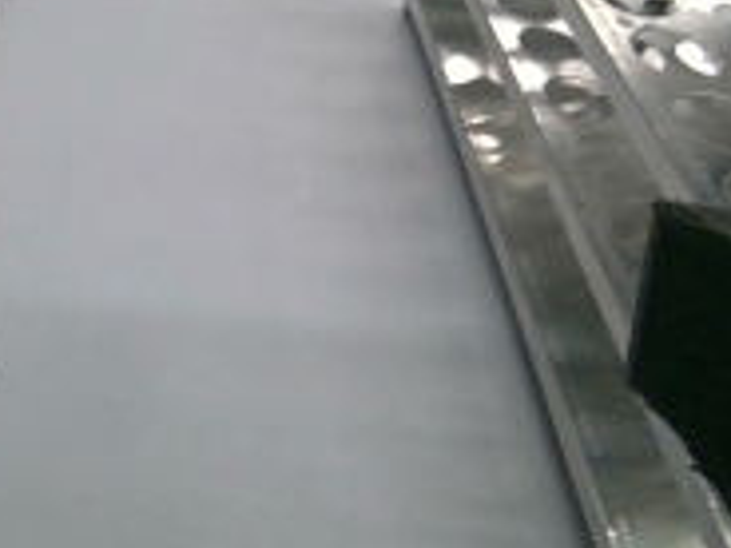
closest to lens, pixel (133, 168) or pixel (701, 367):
pixel (701, 367)
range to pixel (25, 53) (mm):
265
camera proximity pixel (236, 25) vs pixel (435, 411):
pixel (435, 411)
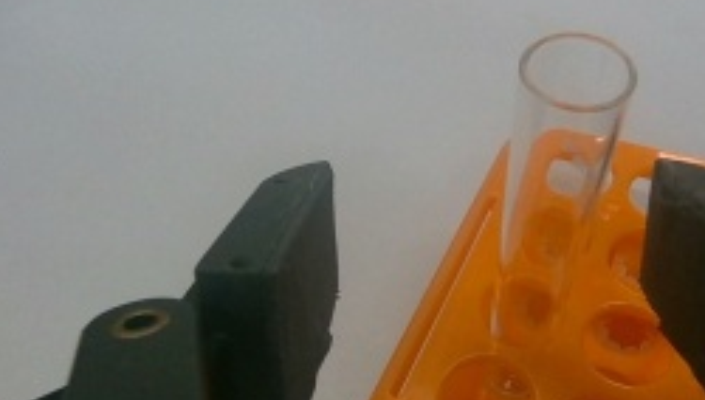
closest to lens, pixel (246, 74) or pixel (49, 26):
pixel (246, 74)
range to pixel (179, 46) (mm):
298
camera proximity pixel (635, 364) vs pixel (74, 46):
pixel (635, 364)
